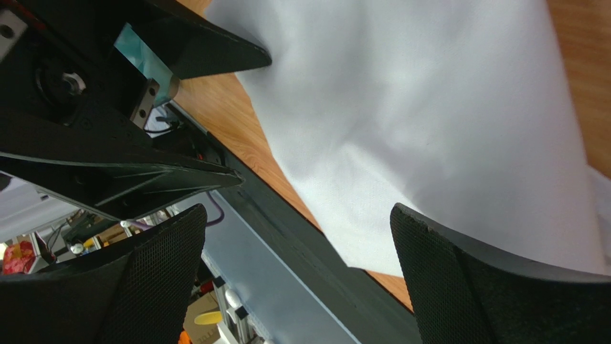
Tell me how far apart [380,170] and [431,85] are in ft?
0.178

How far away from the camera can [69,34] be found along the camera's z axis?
162 mm

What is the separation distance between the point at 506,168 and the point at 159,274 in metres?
0.152

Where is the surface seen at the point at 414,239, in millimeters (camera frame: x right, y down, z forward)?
(44, 26, 119)

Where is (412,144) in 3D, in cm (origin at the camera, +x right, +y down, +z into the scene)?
(6.0, -1.4, 16.5)

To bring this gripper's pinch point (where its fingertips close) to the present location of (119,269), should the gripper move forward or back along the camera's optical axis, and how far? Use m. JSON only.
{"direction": "back", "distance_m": 0.071}

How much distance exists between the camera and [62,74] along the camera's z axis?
0.543 ft

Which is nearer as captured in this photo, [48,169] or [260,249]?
[48,169]

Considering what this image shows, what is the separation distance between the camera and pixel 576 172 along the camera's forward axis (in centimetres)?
13.2

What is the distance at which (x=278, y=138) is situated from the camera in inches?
9.73

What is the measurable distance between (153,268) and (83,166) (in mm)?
98

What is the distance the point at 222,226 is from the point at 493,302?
0.591 metres

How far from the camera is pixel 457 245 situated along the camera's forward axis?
91 millimetres

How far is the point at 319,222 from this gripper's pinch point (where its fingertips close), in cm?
10.1

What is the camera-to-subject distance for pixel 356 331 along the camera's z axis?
0.359 metres

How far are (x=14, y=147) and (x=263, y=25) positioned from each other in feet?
0.511

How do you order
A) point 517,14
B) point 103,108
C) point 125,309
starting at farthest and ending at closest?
point 103,108 → point 517,14 → point 125,309

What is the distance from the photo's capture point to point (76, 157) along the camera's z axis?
0.433 feet

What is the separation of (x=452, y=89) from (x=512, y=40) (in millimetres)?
29

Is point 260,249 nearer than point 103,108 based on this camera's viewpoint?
No

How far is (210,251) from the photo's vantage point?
2.699 ft

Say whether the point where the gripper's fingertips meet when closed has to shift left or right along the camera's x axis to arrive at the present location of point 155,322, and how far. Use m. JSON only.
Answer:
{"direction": "left", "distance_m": 0.046}

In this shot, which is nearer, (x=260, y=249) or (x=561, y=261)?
(x=561, y=261)

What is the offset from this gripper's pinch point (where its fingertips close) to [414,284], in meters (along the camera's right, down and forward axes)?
(0.045, 0.027, -0.030)

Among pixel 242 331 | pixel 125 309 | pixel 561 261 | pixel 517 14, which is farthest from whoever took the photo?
pixel 242 331

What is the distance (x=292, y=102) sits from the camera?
0.728 ft

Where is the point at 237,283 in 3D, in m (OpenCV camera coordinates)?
(-0.152, 0.268, 0.733)
